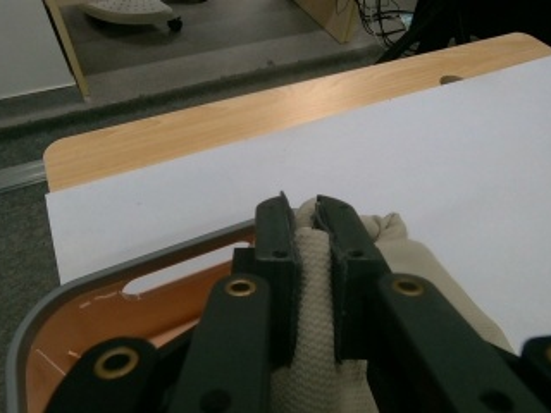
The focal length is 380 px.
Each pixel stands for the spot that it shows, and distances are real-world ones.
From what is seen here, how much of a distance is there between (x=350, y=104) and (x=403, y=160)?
128 millimetres

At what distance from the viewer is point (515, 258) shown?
1.137 feet

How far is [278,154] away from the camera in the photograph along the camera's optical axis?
39.8cm

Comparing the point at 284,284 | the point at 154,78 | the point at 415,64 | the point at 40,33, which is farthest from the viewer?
the point at 154,78

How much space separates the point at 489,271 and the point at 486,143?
0.586 feet

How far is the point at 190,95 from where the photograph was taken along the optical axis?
140.1 cm

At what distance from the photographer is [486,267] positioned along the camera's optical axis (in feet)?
1.109

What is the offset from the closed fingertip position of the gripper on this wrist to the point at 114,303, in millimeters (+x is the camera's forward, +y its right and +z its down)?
(109, -104, 51)

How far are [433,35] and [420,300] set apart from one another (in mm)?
1650

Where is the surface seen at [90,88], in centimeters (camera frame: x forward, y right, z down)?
(135.2, -68.5, -43.6)

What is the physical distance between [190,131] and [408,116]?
0.264m

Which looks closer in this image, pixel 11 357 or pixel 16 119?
pixel 11 357

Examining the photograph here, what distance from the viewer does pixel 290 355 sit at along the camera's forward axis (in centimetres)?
8.1

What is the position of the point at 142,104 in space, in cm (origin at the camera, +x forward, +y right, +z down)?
(135.0, -49.0, -37.5)

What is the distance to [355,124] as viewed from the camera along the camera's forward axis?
1.441 feet

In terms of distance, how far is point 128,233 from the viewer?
1.047 feet

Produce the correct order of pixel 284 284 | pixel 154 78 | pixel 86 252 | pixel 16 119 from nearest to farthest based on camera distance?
1. pixel 284 284
2. pixel 86 252
3. pixel 16 119
4. pixel 154 78

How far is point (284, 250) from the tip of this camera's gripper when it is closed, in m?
0.031

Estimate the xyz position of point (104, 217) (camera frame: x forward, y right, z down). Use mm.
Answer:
(326, -152, 10)

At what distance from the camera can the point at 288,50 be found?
5.361ft

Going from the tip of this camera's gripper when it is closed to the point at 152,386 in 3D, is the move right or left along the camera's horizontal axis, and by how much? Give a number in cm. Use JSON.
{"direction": "left", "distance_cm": 2.5}

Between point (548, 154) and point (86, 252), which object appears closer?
point (86, 252)

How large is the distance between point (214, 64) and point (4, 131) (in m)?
0.793

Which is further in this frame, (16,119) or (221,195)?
(16,119)

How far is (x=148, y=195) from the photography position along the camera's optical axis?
346 millimetres

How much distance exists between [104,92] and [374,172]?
1267 mm

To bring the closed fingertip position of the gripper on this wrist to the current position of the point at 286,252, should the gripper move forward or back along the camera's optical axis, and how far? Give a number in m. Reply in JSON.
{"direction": "back", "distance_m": 0.031}
